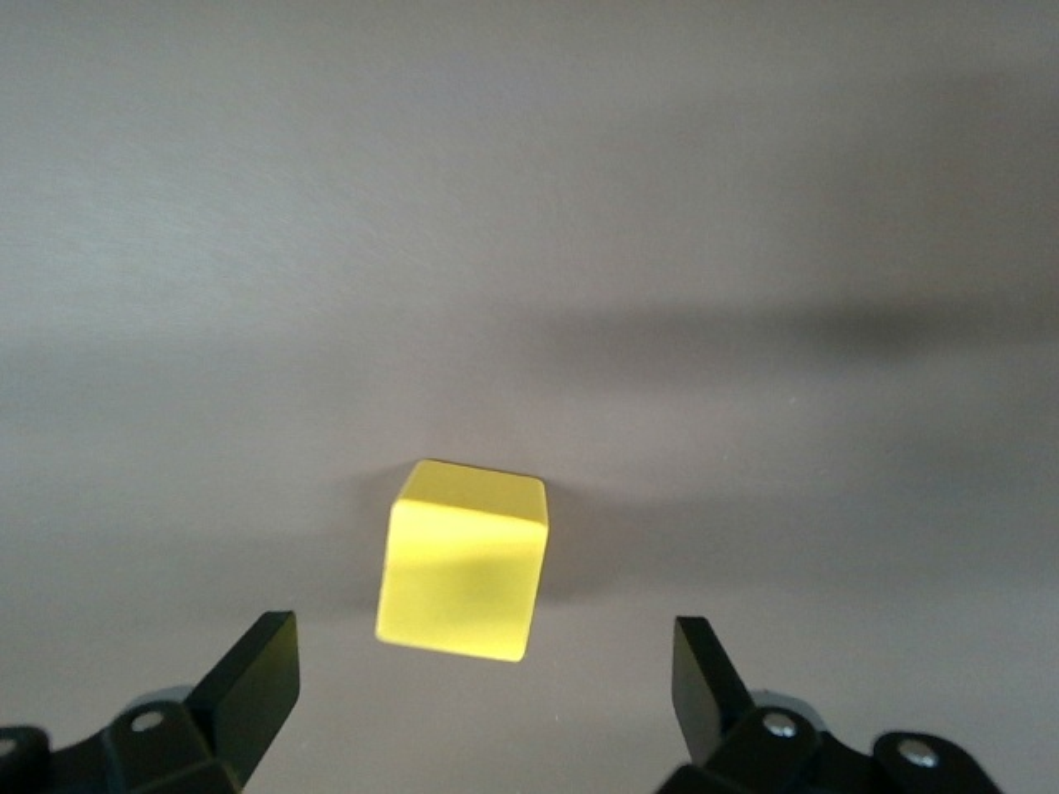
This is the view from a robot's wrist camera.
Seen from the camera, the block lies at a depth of 204 mm.
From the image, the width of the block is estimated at 51 mm.
